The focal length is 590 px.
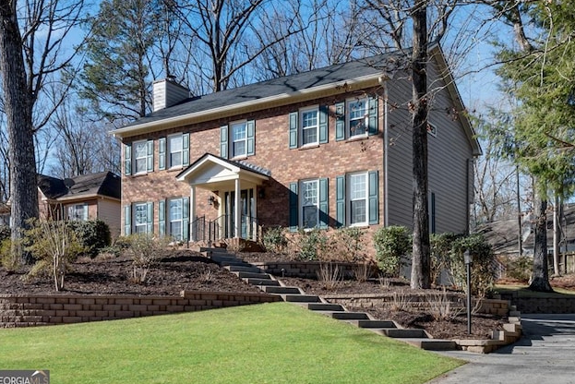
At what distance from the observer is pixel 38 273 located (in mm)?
12431

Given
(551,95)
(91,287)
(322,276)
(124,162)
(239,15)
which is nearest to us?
(551,95)

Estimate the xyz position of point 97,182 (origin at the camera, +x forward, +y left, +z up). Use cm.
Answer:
(2829, 916, 47)

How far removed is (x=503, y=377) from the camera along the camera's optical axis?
7098 millimetres

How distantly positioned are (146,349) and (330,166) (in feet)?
37.0

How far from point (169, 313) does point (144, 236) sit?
135 inches

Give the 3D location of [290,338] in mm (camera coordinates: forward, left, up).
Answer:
(8780, -41, -2186)

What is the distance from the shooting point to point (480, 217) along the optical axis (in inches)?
1635

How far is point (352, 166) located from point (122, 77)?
16899mm

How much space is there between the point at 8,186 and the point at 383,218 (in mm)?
26629

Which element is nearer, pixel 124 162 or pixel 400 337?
pixel 400 337

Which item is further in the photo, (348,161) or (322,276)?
(348,161)

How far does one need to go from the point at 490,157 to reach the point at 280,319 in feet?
20.9

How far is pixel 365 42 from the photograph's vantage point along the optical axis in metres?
14.2

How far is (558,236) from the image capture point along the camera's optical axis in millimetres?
32252

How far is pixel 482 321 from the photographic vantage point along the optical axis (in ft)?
36.6

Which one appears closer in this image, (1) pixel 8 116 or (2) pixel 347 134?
(1) pixel 8 116

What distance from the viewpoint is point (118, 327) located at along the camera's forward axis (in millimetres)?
10069

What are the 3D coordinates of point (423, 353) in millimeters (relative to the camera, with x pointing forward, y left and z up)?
(8495, -1961, -2328)

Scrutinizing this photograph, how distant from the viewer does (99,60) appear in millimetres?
29046

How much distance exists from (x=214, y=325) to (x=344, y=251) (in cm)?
771

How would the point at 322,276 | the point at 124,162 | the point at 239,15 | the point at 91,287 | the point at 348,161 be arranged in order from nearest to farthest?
the point at 91,287, the point at 322,276, the point at 348,161, the point at 124,162, the point at 239,15

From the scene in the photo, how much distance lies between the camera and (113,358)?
7.40 m
